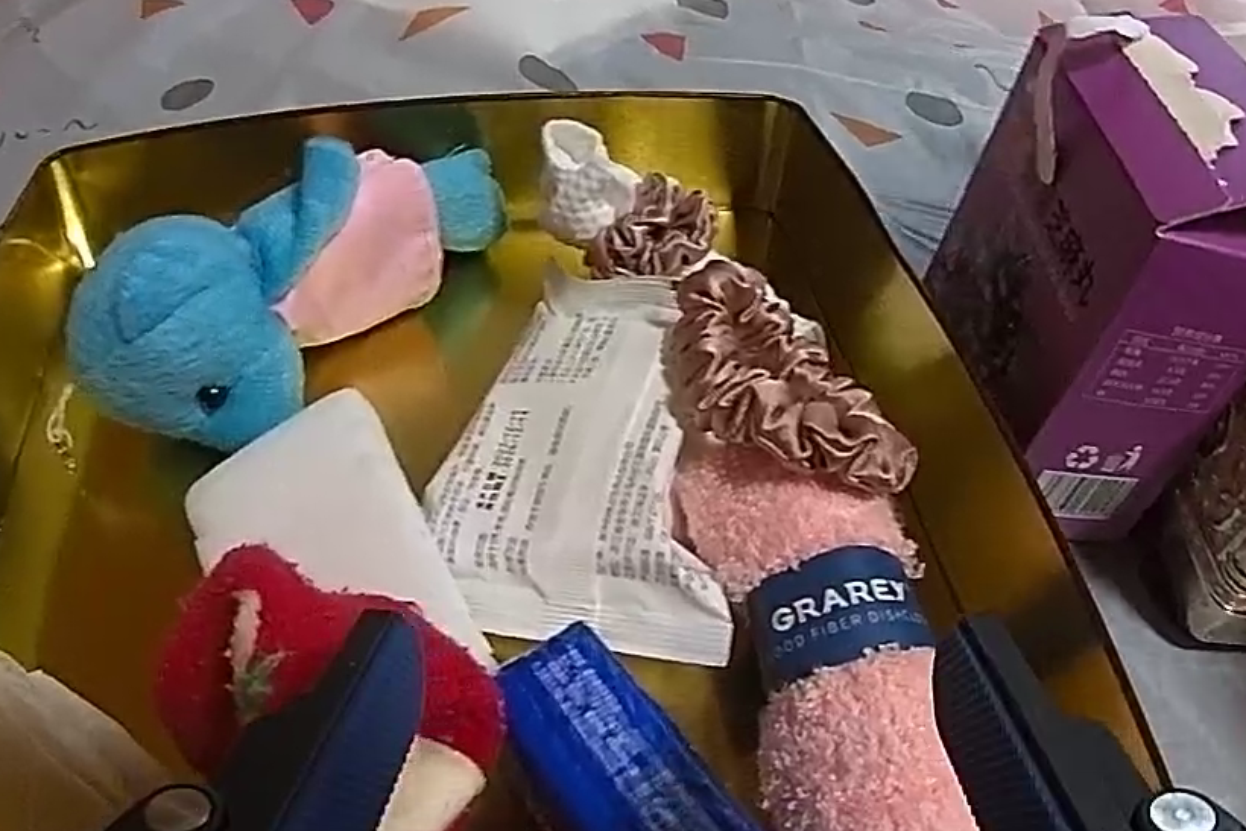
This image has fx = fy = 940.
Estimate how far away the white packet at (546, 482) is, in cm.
23.4
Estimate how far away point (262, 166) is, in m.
0.301
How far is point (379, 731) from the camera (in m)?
0.095
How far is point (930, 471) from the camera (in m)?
0.253
